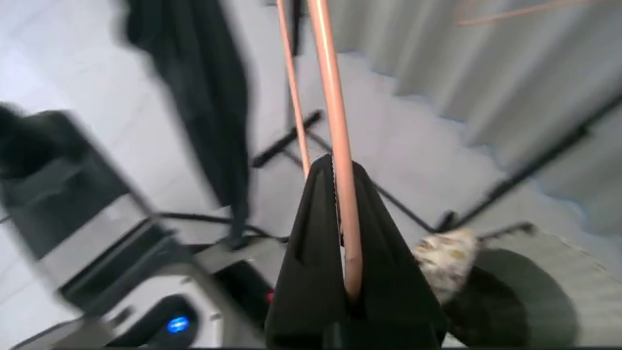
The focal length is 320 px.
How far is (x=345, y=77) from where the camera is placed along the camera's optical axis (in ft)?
5.202

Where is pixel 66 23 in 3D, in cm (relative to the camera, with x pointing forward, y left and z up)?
(165.9, 130.6, 81.0)

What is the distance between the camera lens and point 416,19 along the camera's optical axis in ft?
4.361

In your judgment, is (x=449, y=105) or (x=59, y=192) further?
(x=449, y=105)

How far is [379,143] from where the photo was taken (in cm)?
143.9

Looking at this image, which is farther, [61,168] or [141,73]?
[141,73]

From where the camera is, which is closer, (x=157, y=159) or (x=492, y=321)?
(x=492, y=321)

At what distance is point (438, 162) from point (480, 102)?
30.6cm

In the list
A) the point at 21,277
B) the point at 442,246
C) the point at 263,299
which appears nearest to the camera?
the point at 442,246

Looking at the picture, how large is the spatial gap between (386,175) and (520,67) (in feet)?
2.036

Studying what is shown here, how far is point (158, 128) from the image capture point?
4.516 feet

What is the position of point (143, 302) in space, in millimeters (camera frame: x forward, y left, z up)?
(394, 211, -160)

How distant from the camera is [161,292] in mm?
398

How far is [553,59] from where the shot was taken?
1.030 meters

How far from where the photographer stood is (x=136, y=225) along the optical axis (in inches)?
16.56

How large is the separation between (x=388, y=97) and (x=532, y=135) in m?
0.634

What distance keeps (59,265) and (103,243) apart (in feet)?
0.193

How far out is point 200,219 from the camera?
1.193 m

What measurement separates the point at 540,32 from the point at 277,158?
3.372ft

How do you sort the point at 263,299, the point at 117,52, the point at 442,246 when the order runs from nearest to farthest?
1. the point at 442,246
2. the point at 263,299
3. the point at 117,52

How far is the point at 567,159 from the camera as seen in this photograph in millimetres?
1215

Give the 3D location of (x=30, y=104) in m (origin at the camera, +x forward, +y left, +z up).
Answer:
(1.397, 1.261, 0.317)

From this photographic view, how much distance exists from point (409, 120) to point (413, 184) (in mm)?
349
